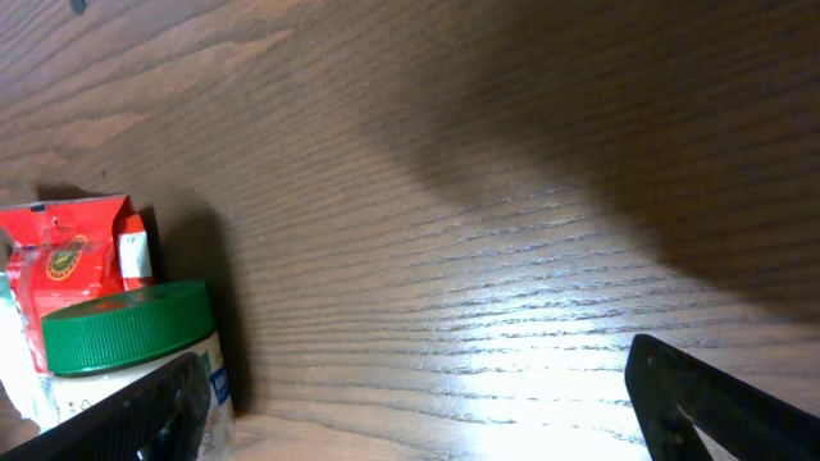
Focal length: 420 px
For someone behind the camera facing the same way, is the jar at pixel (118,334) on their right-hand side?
no

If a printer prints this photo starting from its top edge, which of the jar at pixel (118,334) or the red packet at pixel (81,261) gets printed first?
the red packet

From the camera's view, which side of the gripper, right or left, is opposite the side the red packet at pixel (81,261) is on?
right

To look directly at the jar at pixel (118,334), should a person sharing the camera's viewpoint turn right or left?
left

